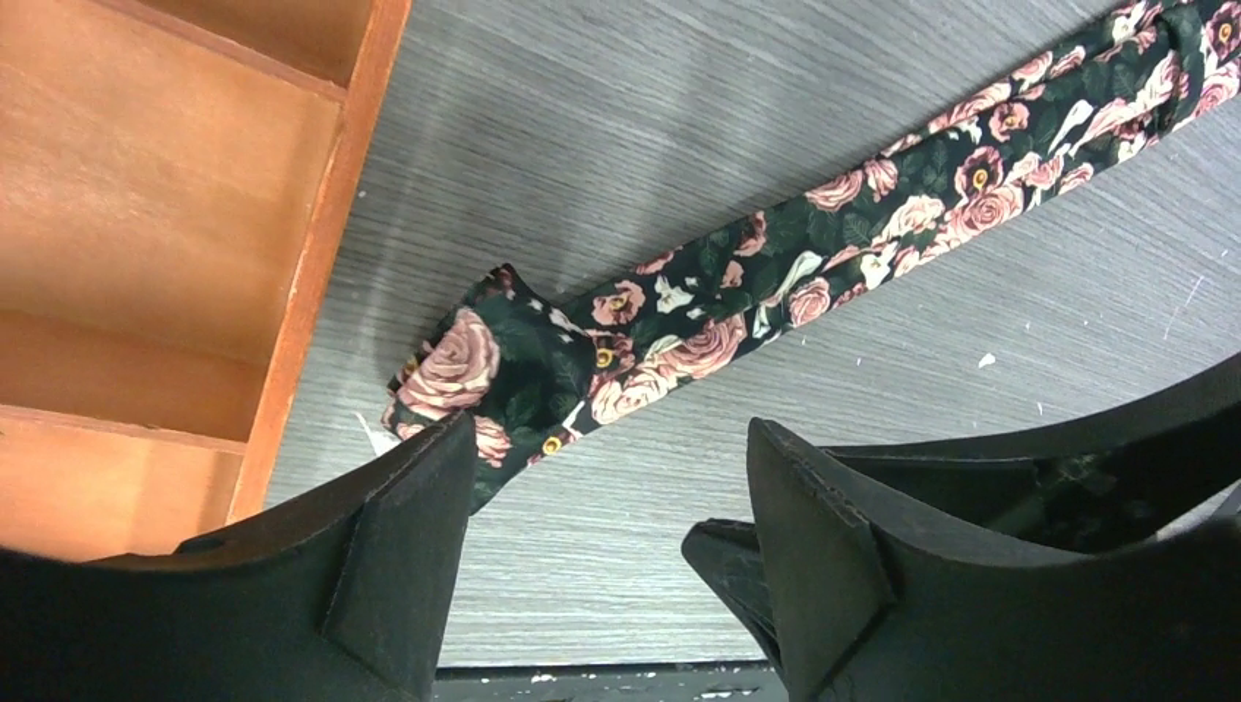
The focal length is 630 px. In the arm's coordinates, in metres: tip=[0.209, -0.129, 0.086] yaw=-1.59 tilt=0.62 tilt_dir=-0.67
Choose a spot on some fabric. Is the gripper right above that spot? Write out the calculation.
Fabric: pixel (549, 366)
Where the gripper would land: (588, 406)
Offset right in the image ≈ -0.009 m
Offset up in the image ≈ 0.012 m
Image right, in the arm's axes = (cos(yaw), sin(yaw)) = (cos(-1.59), sin(-1.59)) = (-0.019, -1.000)
Image up, in the arm's axes = (-sin(yaw), cos(yaw)) = (1.000, -0.019)
Move = offset right × image right + offset up × image up = -0.009 × (-0.019, -1.000) + 0.012 × (1.000, -0.019) = (0.012, 0.009) m
Goal = tip + move = (0.209, -0.129) + (0.012, 0.009) = (0.221, -0.120) m
Distance to move = √(0.012² + 0.009²) = 0.015 m
Lined up (within 0.02 m)? 0.015 < 0.02, so yes
